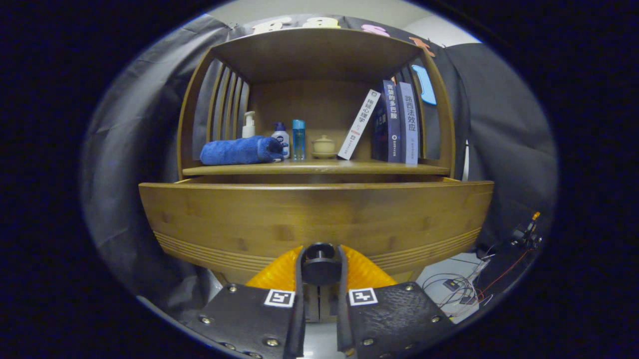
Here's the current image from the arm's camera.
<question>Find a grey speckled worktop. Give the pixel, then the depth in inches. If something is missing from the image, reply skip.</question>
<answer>skip</answer>
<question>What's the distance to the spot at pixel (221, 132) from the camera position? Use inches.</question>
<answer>approximately 14.2 inches</answer>
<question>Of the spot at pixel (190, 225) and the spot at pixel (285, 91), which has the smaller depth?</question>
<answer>the spot at pixel (190, 225)</answer>
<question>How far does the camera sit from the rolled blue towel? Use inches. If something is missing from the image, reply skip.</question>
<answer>approximately 11.0 inches</answer>
